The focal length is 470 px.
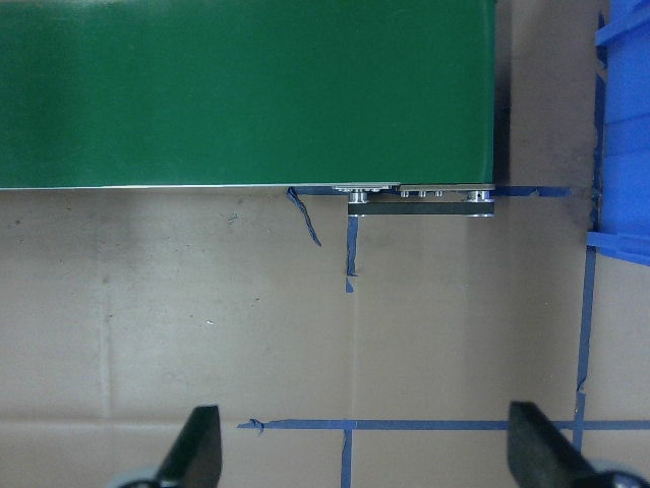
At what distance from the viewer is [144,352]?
1.565ft

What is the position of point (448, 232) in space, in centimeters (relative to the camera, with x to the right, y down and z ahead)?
(12.1, -1.2, 46.2)

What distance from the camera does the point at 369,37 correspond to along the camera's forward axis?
14.96 inches

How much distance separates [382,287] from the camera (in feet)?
1.536

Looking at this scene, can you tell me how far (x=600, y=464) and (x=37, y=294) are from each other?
602mm

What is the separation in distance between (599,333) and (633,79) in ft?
0.800

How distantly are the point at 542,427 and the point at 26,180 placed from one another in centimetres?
41.7

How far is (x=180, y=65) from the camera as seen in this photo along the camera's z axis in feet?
1.257

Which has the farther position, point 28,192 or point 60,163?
point 28,192

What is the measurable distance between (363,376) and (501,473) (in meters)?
0.178

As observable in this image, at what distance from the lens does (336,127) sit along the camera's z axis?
38.7 centimetres

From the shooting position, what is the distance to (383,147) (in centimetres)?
38.8

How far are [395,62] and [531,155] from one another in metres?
0.172

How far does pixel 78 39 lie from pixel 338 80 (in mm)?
214

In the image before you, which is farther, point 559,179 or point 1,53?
point 559,179

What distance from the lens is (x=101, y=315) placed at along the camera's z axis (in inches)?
18.65

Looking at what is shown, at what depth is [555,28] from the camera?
0.441m

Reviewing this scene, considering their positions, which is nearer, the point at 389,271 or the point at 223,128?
the point at 223,128

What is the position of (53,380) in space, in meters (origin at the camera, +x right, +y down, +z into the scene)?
(-0.277, 0.139, 0.481)

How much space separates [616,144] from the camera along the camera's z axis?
16.84 inches

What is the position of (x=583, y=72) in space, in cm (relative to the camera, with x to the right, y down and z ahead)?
(24.8, -16.4, 44.5)
